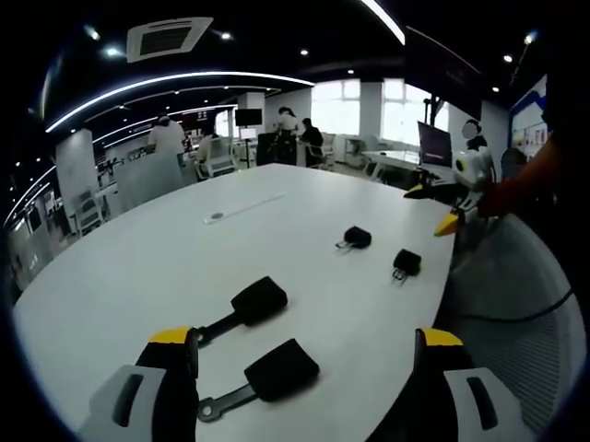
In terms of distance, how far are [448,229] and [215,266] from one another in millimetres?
428

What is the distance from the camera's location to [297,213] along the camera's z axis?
57.1 centimetres

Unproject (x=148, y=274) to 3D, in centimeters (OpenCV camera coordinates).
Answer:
(-34.3, 8.5, 32.3)

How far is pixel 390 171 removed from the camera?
225.2cm

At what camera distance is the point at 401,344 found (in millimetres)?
212

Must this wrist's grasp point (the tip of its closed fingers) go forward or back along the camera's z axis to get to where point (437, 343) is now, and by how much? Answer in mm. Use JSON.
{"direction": "back", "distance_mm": 43}

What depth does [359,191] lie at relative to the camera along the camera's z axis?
0.760m

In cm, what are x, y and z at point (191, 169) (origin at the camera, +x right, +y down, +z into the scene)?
(-177.8, -104.7, 256.5)

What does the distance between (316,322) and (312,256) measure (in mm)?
156

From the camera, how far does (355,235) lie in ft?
1.347

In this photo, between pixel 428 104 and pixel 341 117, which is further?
pixel 341 117

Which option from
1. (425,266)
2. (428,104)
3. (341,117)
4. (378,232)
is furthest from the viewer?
(341,117)

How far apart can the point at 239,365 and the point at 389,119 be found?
518.7cm

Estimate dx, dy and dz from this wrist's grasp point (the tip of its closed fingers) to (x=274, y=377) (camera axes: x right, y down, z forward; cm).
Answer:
(-3.5, 8.8, 4.7)

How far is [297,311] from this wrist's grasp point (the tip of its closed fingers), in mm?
167

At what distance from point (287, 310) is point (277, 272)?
0.299ft

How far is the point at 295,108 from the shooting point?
5304 mm

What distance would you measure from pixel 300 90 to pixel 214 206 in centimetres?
623.0

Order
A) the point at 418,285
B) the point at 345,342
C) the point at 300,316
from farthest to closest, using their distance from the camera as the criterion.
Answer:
1. the point at 418,285
2. the point at 300,316
3. the point at 345,342

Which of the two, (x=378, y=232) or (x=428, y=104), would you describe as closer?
(x=378, y=232)

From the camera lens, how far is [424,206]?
2.072ft

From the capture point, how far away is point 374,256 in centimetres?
38.5

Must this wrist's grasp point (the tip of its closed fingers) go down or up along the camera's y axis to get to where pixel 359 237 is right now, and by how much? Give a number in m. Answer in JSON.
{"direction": "up", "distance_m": 0.057}

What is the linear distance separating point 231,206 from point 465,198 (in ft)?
2.133

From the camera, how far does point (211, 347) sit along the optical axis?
0.211 metres

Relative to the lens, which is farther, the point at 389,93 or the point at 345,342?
the point at 389,93

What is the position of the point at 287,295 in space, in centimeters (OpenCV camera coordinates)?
(-2.8, 9.4, 30.1)
